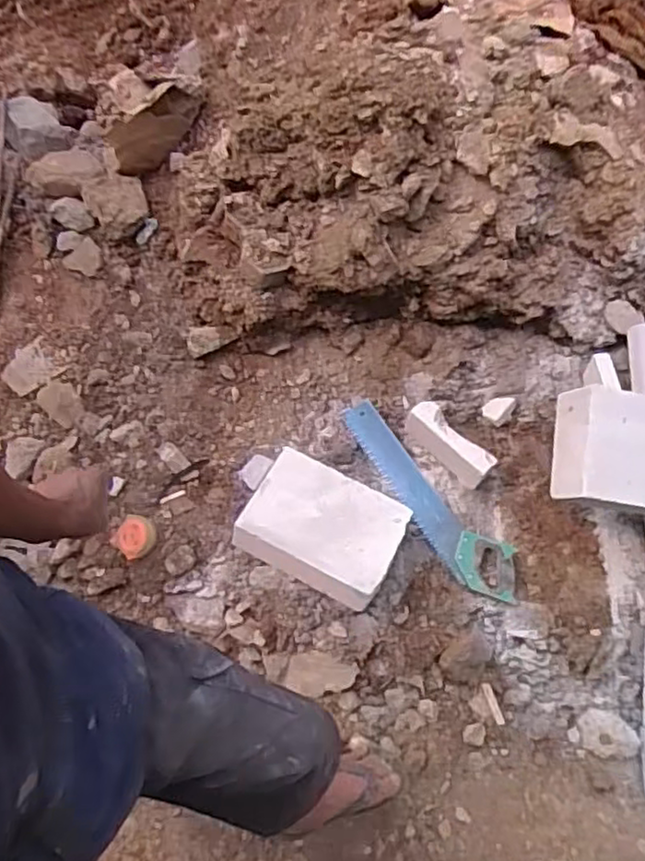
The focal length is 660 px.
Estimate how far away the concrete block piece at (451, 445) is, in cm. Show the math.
Endpoints: (410, 409), (485, 478)
True size ≈ 21.2 cm
Apparent size = √((485 - 410)² + (478 - 409)²) = 102 px
Depth = focal length · true size / apparent size = 660 · 21.2 / 102 = 137.2 cm
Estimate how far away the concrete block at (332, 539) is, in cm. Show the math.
Endpoints: (254, 491), (391, 564)
True size ≈ 29.7 cm
Apparent size = √((391 - 254)² + (564 - 491)²) = 155 px
Depth = focal length · true size / apparent size = 660 · 29.7 / 155 = 126.5 cm
